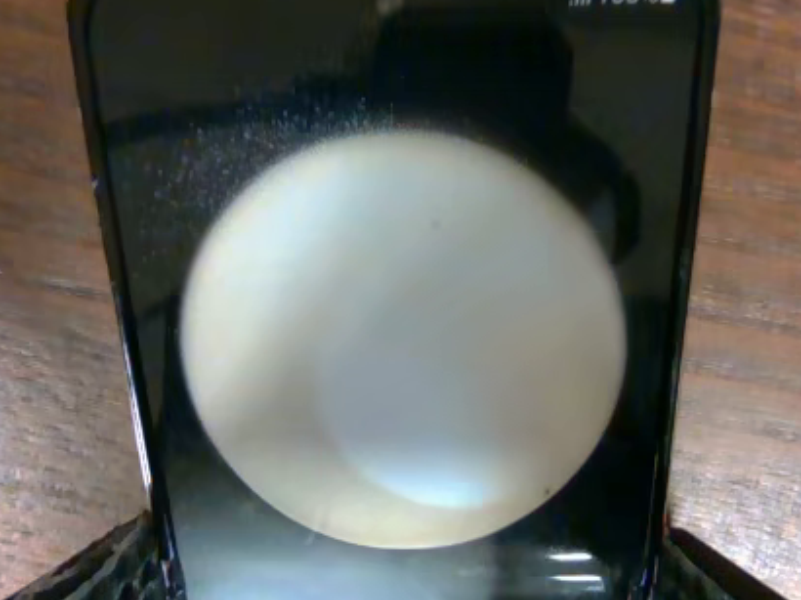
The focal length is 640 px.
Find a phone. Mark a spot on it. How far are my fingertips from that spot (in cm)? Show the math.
Where the fingertips would meet: pixel (415, 559), depth ≈ 9.5 cm
Phone: pixel (235, 71), depth ≈ 7.8 cm
Ahead = object depth - fingertip depth = 7.8 - 9.5 = -1.7 cm
Right of the fingertips ≈ -2.2 cm
Down from the fingertips ≈ -6.6 cm
Total distance = √(ahead² + right² + down²) = √((-1.7)² + (-2.2)² + (-6.6)²) = 7.2 cm
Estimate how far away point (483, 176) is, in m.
0.079
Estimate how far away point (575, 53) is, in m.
0.077
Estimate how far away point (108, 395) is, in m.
0.096
